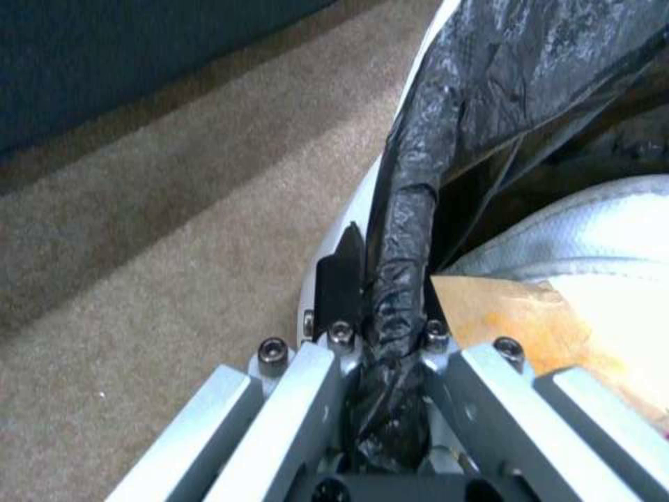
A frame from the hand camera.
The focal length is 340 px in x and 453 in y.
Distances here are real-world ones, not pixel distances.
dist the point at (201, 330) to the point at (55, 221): 18.6 centimeters
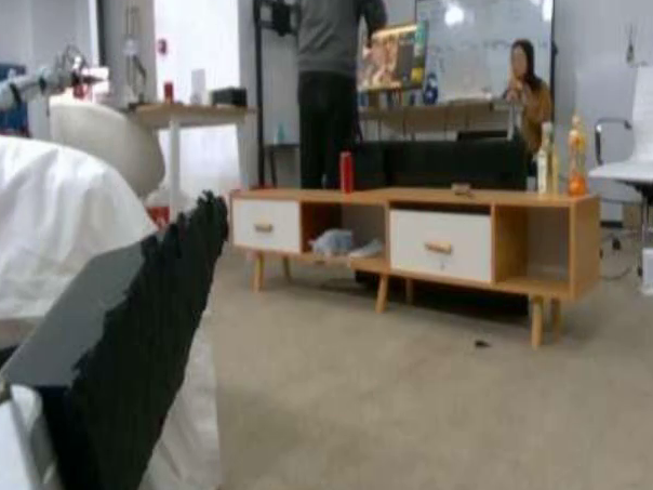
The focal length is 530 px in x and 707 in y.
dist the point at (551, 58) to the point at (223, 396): 372.9 centimeters
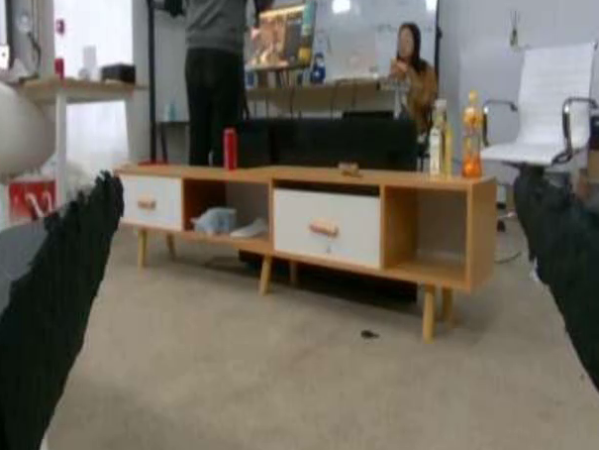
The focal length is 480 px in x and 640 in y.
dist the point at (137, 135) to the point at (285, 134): 205.5 centimeters
